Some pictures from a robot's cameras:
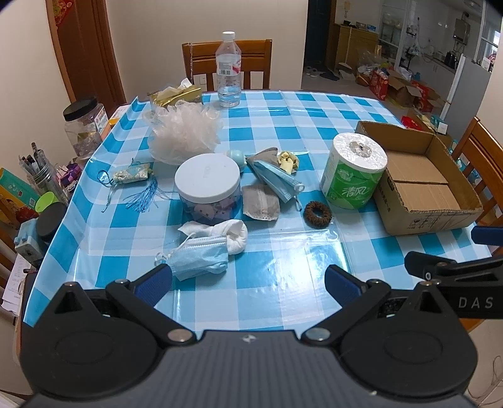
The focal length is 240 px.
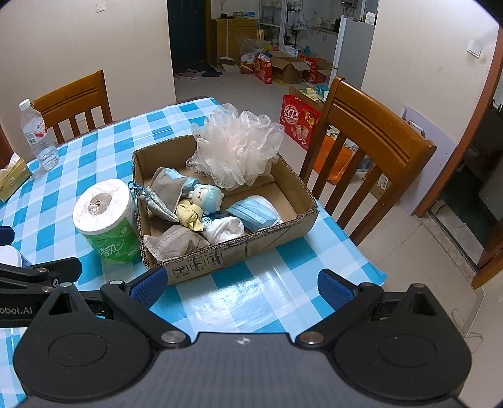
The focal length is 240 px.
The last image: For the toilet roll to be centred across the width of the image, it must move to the right.
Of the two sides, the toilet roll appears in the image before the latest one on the right.
